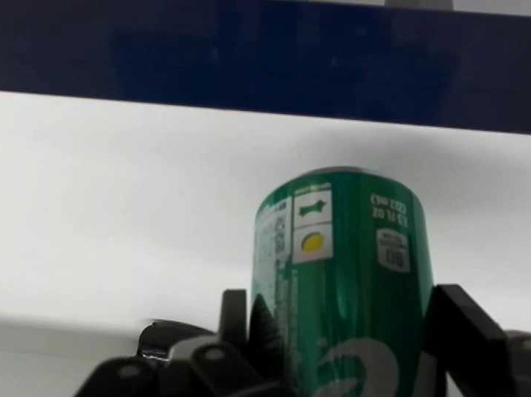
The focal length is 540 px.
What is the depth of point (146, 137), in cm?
23.1
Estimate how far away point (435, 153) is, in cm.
21.9
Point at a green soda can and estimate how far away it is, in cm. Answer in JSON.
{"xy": [352, 242], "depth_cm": 14.8}
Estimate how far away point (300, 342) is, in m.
0.140
